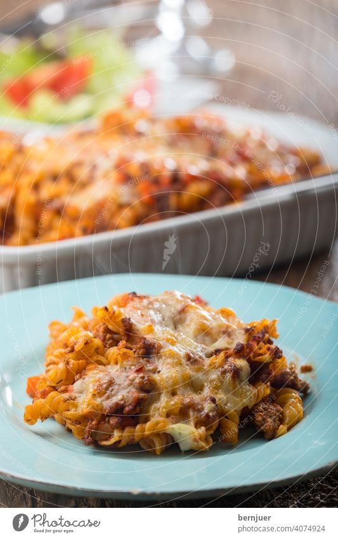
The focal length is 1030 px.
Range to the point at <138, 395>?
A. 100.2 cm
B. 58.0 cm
B

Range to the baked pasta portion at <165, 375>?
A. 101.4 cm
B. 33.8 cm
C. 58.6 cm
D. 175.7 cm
C

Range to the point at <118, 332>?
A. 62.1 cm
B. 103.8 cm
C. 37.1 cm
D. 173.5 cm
A

